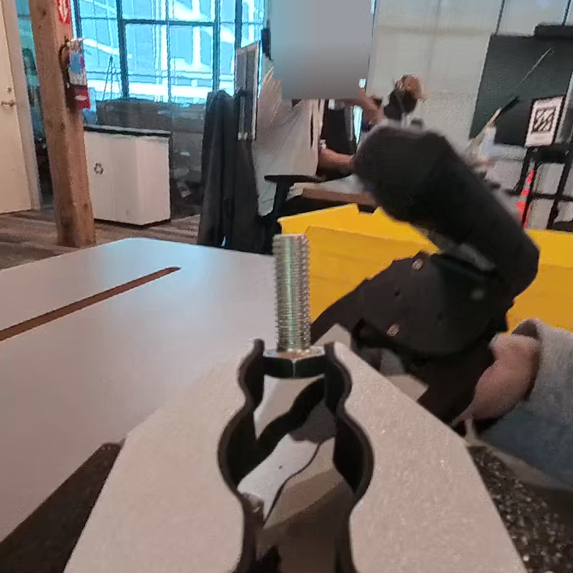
[request] Can you tell how far the bolt seen at (292, 290) is from the camera? Reply in plain English.
[reply] Close to 0.133 m.
[request] Can you tell how far the yellow bin seen at (352, 249) is from the camera? Reply in plain English.
[reply] Close to 0.501 m.
[request] Can you tell how far the point at (494, 120) is from the camera? Reply in plain English.
[reply] Close to 4.292 m.
[request] Can you tell how far the point at (229, 64) is from the camera? Reply in plain English.
[reply] Close to 5.538 m.
[request] Can you tell how far the point at (230, 277) is from the camera? Reply in plain English.
[reply] Close to 0.718 m.
[request] Can you tell how far the point at (108, 197) is from the camera? Reply in plain English.
[reply] Close to 4.738 m.
[request] closest to cam between the point at (396, 127) and the point at (559, 471)? Reply in plain English.
[reply] The point at (396, 127) is closest.
